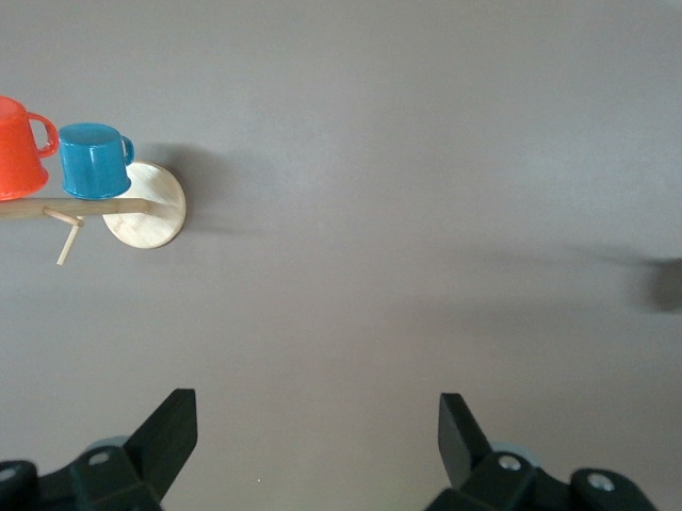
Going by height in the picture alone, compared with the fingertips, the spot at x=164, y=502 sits lower.
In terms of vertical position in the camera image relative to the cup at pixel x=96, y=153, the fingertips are further down.
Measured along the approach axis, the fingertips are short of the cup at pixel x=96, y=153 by 31.5 cm.
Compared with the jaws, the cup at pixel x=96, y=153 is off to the left.
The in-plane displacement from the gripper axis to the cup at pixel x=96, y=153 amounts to 27.1 cm to the left and 15.6 cm up.
